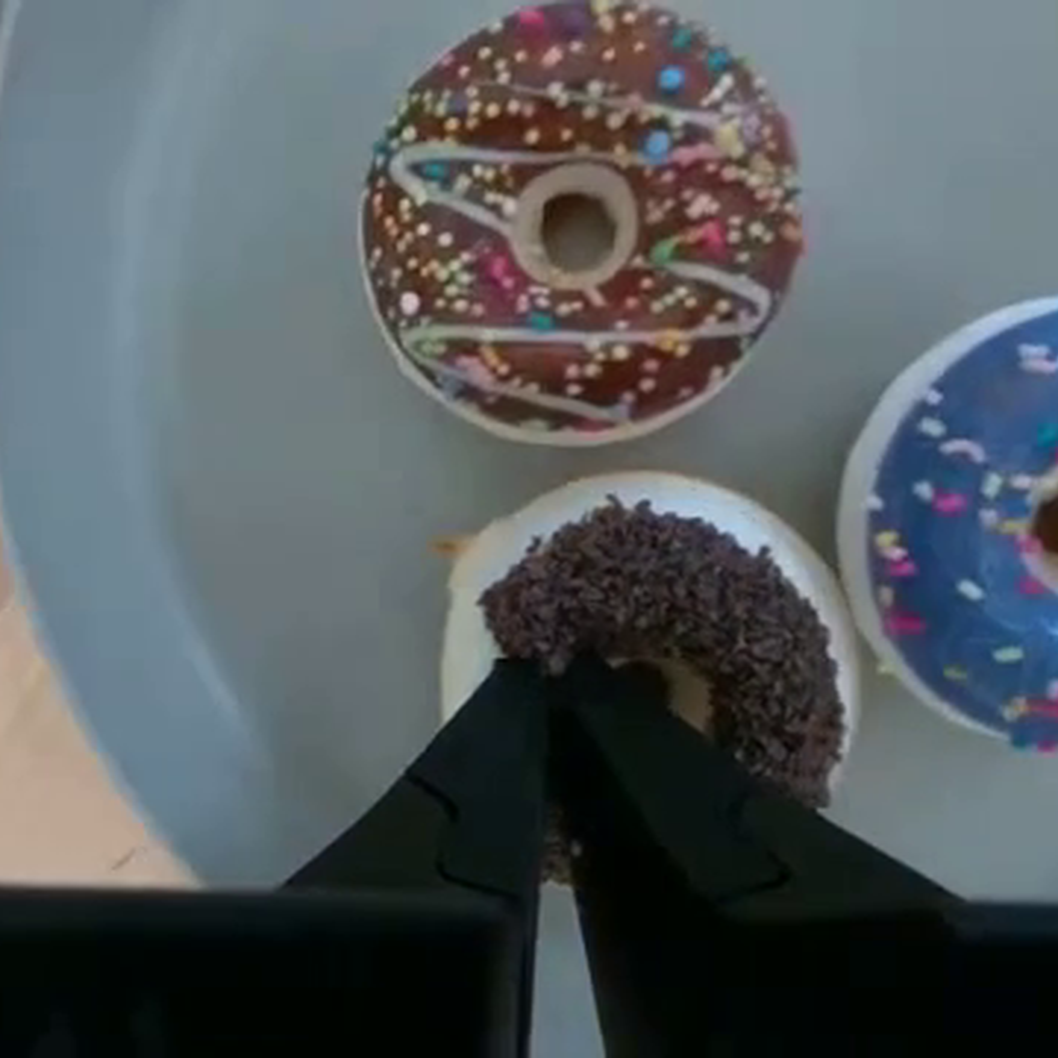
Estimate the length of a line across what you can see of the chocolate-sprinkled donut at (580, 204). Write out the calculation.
Physical span ≈ 4.6 cm
Edges: (407, 100), (748, 339)
Span in pixels = sqrt((748 - 407)^2 + (339 - 100)^2) = 416 px
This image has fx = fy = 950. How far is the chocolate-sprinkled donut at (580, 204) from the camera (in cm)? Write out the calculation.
Distance from the camera = focal length * physical span / span in pixels = 950 * 4.6 / 416 = 10.5 cm
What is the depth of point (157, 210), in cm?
12.3
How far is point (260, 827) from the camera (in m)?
0.12
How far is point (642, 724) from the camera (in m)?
0.09
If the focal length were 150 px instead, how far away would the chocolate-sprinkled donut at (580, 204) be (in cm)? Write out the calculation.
Distance from the camera = focal length * physical span / span in pixels = 150 * 4.6 / 416 = 1.7 cm
